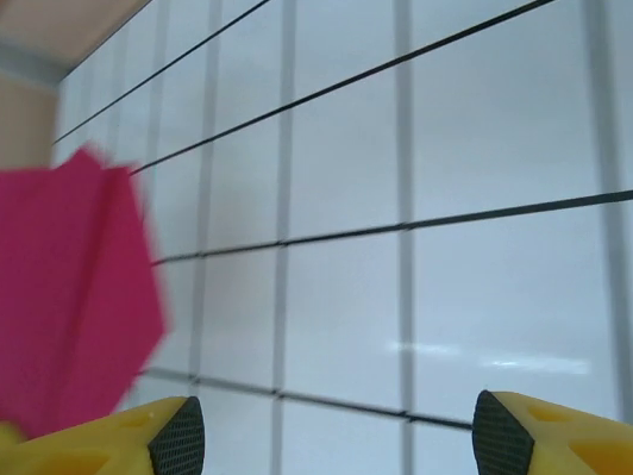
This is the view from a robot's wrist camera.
Tell me how far into the scene the spot at pixel (x=138, y=370) sits, measured from the camera.
about 24.6 cm
Range to the spot at pixel (x=186, y=261)?
about 40.8 cm
how far behind the spot at pixel (x=593, y=442), depth-wise, is the spot at pixel (x=493, y=350)?
about 14.7 cm
What's the as-the-crow-flies distance from the spot at pixel (x=493, y=350) to the spot at pixel (x=518, y=322)?
about 1.8 cm
Is the spot at pixel (x=75, y=267) located more distant from the camera compared to the spot at pixel (x=518, y=322)? Write 1 for yes and 0 for no.
1
Say how far the spot at pixel (x=440, y=301) is from the spot at pixel (x=593, y=442).
about 17.0 cm
